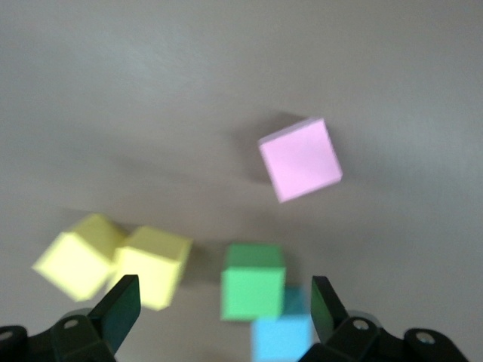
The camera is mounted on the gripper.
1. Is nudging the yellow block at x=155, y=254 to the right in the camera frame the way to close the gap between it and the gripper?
Yes
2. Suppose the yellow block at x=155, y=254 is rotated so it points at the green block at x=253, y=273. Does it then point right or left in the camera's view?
Right
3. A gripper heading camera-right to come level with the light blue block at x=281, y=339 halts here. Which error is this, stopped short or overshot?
Stopped short
